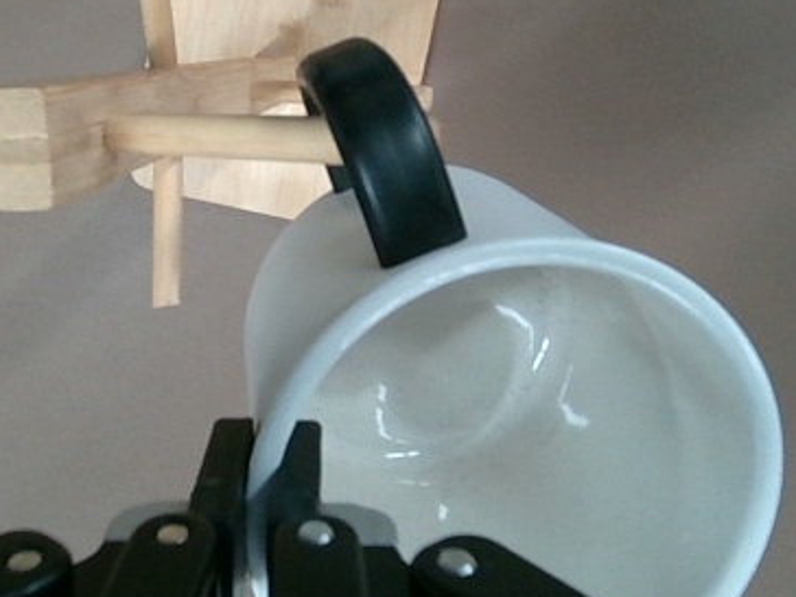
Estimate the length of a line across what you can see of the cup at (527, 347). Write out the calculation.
Real size ≈ 10.9 cm
Opposite edges: (264, 263), (778, 428)
Size in the image = √((778 - 264)² + (428 - 263)²) = 540 px
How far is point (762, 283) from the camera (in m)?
0.484
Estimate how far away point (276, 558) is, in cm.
11.4
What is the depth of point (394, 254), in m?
0.143
